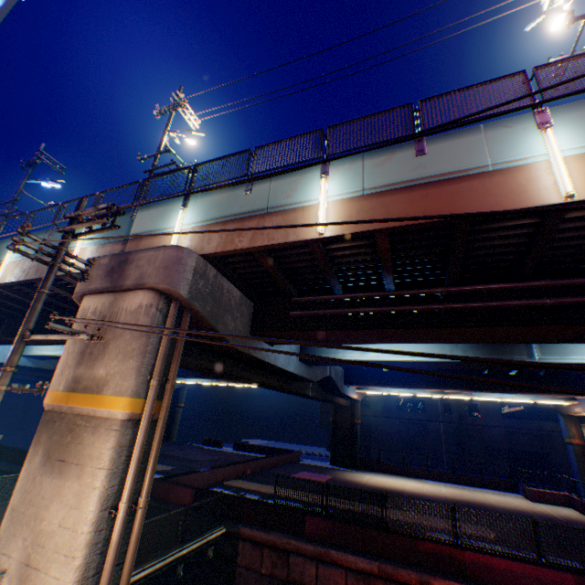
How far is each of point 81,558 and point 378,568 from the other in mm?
10203

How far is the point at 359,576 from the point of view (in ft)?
36.5

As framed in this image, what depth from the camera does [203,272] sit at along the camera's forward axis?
898 centimetres

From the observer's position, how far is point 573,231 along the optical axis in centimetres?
693

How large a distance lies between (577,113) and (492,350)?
947cm

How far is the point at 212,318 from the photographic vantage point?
9242 millimetres

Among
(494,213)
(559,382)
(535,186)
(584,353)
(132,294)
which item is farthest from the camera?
(559,382)

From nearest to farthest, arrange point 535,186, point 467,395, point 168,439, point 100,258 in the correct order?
point 535,186, point 100,258, point 467,395, point 168,439

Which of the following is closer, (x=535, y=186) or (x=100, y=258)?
(x=535, y=186)

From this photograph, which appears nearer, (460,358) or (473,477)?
(460,358)

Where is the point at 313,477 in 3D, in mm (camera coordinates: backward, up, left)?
(-24938, -15781, -1831)

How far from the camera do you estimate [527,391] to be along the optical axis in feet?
67.6

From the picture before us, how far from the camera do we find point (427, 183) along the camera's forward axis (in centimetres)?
704

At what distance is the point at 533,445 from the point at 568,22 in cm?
4359

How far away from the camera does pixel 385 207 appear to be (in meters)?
7.21

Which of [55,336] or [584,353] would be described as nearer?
[55,336]

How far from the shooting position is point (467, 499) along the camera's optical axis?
868 inches

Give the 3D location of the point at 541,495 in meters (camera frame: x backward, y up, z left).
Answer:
(-23.25, -16.17, -19.80)

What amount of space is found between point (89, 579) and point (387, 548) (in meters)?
10.3

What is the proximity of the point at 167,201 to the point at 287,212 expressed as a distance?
5.09 meters

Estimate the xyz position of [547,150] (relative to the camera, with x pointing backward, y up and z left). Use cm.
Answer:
(-621, 302, -540)

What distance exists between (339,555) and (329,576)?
91cm

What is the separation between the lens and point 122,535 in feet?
20.7
